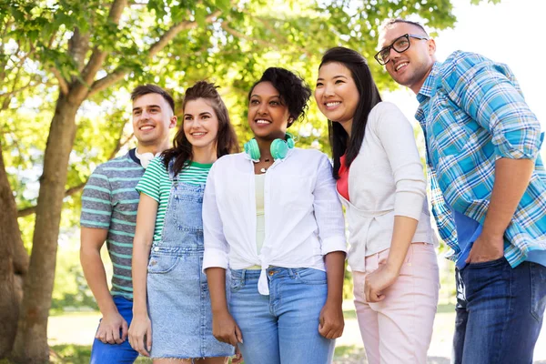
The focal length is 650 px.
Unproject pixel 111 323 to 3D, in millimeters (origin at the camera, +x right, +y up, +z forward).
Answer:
(-915, -802, 3676)

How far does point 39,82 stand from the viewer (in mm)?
11016

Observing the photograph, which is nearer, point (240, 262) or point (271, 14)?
point (240, 262)

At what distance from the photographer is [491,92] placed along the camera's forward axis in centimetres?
258

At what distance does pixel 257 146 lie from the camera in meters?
3.32

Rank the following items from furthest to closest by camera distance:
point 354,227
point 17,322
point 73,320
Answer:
point 73,320, point 17,322, point 354,227

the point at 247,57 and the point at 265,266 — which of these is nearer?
the point at 265,266

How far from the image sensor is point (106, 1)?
28.6ft

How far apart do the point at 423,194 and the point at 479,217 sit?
0.26 metres

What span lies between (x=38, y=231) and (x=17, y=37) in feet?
10.5

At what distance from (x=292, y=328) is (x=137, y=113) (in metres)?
1.83

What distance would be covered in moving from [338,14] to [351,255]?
7.67 meters

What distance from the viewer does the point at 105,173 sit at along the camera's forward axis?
152 inches

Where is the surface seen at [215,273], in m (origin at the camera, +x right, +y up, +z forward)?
(-0.29, -0.46, 3.24)

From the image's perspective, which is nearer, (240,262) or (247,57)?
(240,262)

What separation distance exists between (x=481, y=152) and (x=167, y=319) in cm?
181

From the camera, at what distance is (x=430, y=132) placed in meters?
2.87

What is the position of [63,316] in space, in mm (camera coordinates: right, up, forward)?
(-8078, -5169, 24984)

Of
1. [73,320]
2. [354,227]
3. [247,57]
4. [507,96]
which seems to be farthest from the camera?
[73,320]

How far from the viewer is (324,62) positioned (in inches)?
129

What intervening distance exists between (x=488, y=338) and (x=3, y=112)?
12639 mm

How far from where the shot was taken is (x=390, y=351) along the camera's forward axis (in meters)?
2.83

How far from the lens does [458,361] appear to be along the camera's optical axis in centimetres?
311
